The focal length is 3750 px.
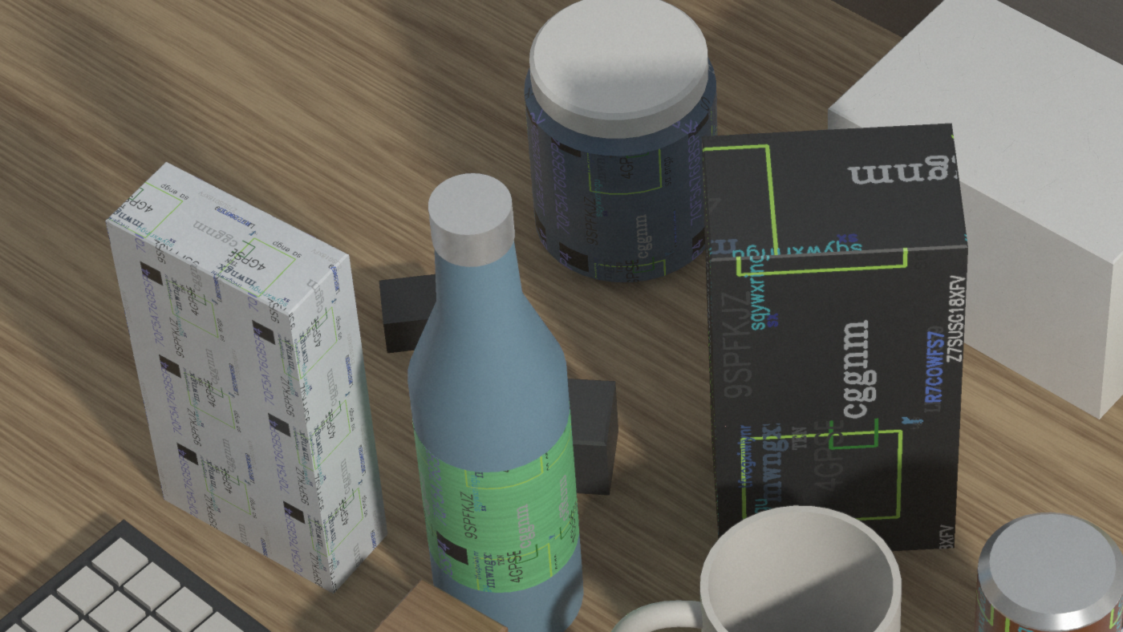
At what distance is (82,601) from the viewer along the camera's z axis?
4.926 feet

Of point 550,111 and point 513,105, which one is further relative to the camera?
point 513,105

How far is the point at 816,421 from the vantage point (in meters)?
1.454

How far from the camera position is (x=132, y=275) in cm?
144.2

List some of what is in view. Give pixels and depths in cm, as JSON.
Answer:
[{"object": "jar", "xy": [619, 137], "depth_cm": 155.1}, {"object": "box", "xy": [837, 326], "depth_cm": 141.2}]

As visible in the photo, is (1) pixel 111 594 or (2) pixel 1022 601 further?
(1) pixel 111 594

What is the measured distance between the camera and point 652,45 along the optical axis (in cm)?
156.7

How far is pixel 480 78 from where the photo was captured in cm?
170.8

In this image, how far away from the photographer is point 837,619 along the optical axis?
1.476 meters

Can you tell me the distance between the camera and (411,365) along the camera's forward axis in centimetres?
140.7

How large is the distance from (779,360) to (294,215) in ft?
1.025

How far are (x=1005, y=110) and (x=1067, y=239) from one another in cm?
7.4

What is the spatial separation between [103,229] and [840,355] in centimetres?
39.0

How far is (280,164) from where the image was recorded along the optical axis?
1.678 meters

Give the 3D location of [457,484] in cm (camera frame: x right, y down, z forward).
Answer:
(-3.9, 6.4, 141.8)

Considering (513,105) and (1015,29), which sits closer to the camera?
(1015,29)

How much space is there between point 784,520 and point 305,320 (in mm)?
199

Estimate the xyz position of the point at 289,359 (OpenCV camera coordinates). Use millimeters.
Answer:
(-102, 16, 1411)
